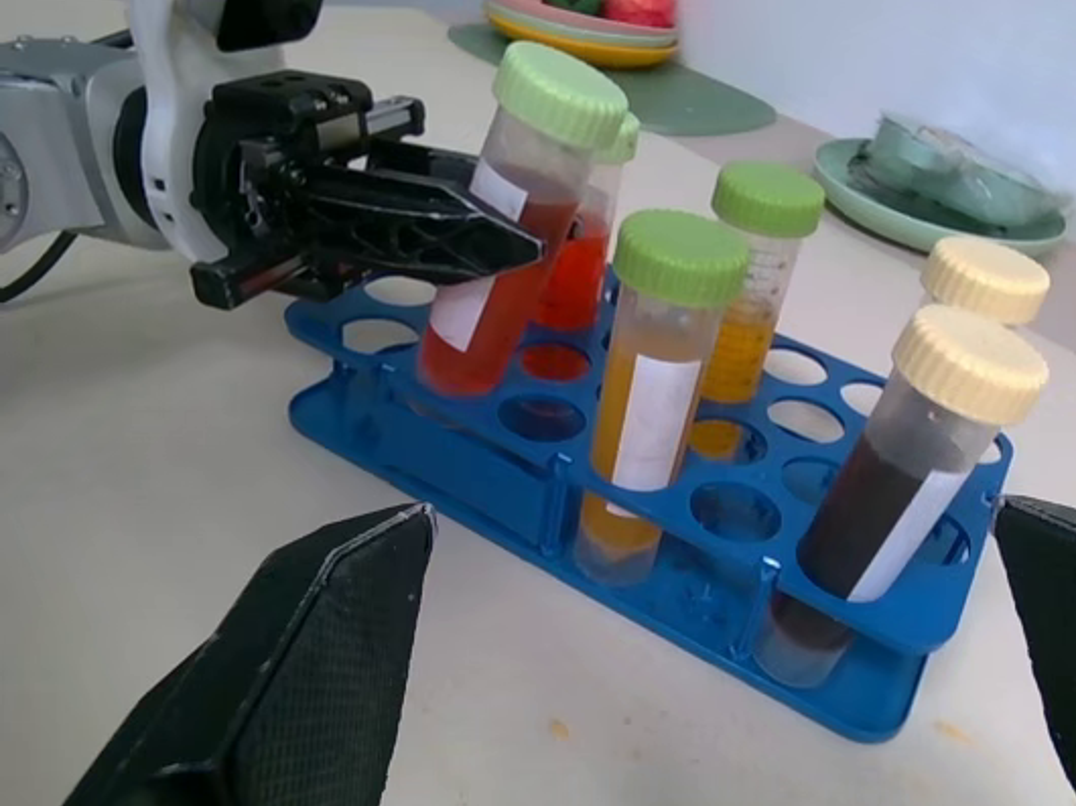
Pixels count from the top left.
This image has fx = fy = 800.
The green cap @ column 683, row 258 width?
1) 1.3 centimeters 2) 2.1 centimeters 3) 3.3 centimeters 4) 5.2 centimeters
3)
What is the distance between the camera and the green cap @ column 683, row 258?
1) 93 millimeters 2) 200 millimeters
2)
